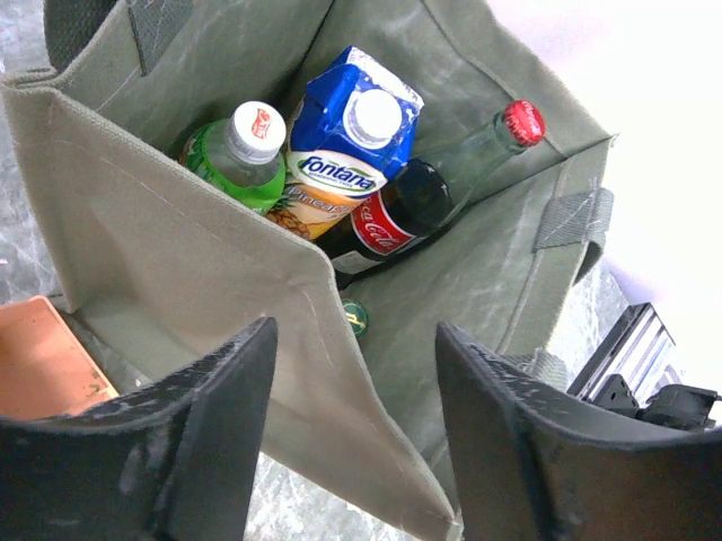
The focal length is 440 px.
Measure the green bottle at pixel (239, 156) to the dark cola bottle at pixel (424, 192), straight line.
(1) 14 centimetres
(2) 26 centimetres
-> 1
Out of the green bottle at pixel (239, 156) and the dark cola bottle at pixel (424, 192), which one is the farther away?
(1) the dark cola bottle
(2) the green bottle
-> 1
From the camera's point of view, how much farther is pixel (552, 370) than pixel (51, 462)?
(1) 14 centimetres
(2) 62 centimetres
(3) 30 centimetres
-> 1
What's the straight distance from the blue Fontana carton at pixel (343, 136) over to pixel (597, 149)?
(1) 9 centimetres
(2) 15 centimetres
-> 2
